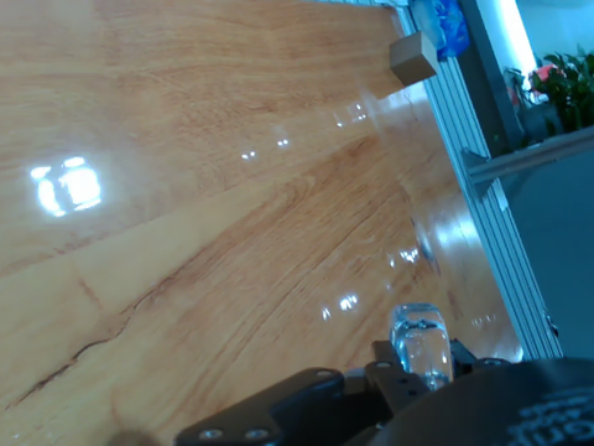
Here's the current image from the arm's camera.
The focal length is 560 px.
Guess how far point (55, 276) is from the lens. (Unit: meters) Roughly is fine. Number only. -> 0.32
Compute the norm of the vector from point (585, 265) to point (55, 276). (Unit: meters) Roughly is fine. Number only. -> 1.15
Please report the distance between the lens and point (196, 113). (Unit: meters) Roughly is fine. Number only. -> 0.46
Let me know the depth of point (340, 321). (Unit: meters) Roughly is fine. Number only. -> 0.53
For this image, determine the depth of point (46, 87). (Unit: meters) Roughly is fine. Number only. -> 0.35
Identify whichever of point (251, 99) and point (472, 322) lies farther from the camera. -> point (472, 322)
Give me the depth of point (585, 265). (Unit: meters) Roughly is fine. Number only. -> 1.18
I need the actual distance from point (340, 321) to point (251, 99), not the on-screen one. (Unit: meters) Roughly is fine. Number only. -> 0.23
